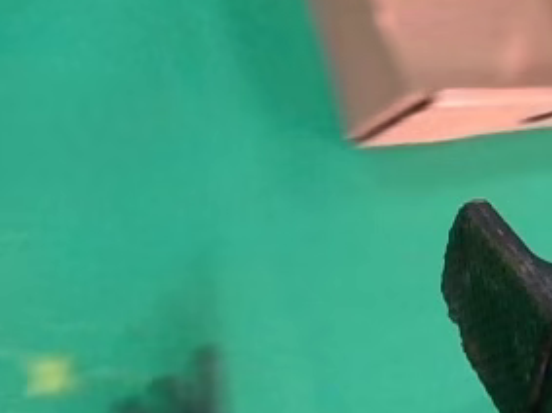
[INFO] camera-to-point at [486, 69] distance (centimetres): 40.4
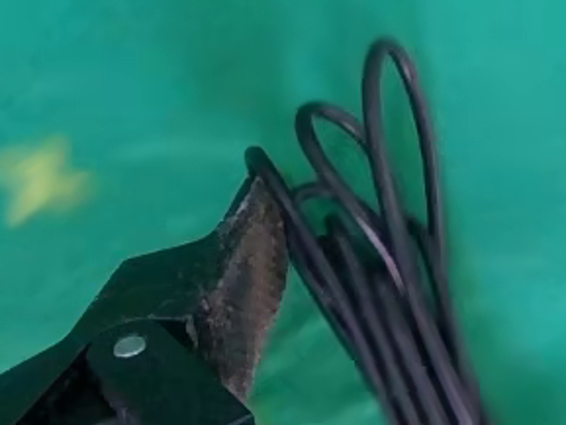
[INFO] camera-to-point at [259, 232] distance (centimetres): 13.5
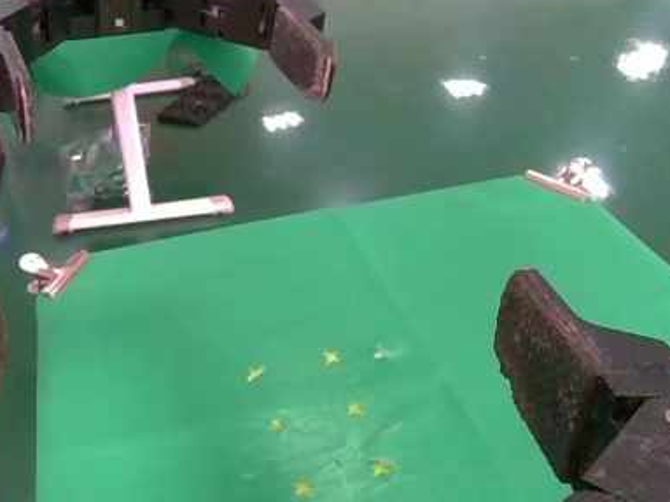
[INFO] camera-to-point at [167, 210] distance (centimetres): 225.7
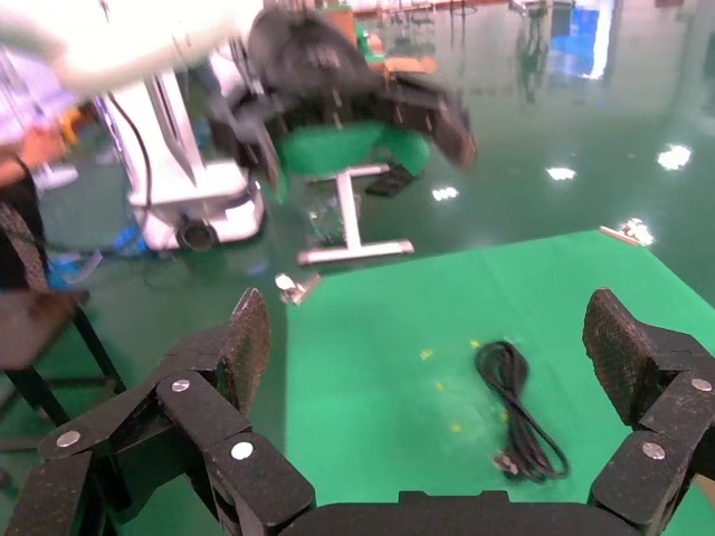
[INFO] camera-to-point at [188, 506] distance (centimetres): 143.0
